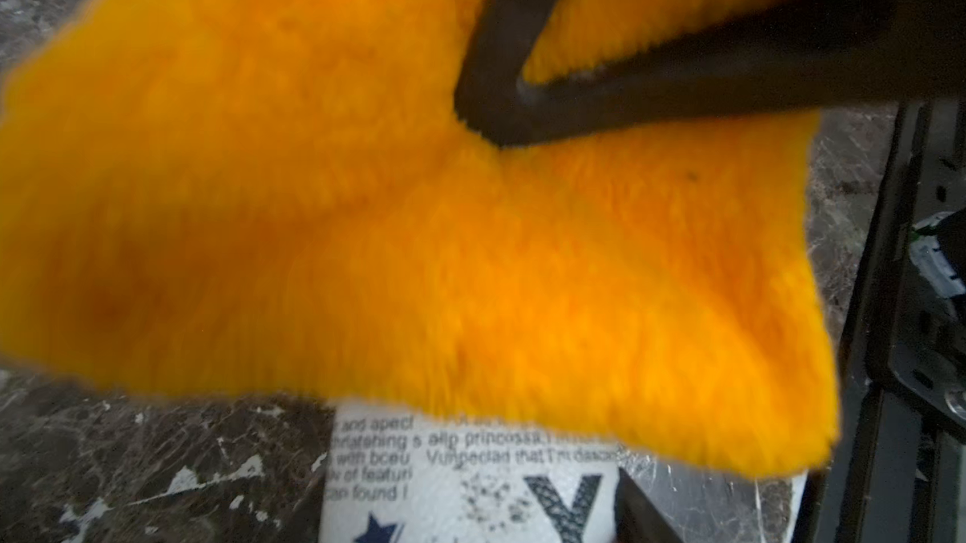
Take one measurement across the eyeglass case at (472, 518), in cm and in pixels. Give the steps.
True span ≈ 5.3 cm
Edge pixels: (323, 507), (616, 529)
Apparent span = sqrt((616 - 323)^2 + (529 - 507)^2) = 294 px
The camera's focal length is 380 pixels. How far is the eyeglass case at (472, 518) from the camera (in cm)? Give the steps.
Depth = focal length * true span / apparent span = 380 * 5.3 / 294 = 6.9 cm
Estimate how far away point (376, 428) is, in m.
0.071
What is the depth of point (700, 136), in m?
0.066
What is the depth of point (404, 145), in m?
0.066
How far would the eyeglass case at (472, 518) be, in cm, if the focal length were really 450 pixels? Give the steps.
Depth = focal length * true span / apparent span = 450 * 5.3 / 294 = 8.1 cm
